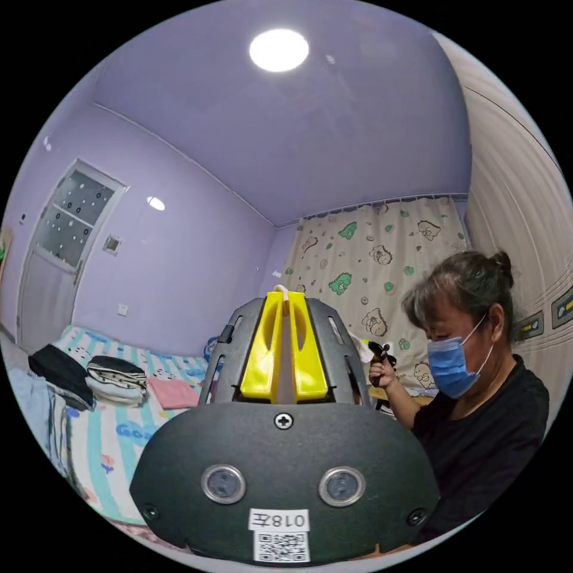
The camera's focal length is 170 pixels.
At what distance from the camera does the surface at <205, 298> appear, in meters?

Roughly 2.43 meters from the viewpoint.

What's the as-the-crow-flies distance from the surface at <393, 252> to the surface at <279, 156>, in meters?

I get 2.06 meters.

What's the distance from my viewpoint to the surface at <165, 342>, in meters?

Somewhere near 1.90 meters.

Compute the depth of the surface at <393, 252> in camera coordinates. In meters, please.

The surface at <393, 252> sits about 1.88 meters away.

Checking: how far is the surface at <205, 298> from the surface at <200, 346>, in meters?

Around 0.77 meters.

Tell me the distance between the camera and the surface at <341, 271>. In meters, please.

The surface at <341, 271> sits about 2.25 meters away.

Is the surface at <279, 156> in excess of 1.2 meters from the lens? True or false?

True

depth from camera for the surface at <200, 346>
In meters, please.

The camera is 2.32 meters from the surface at <200, 346>.

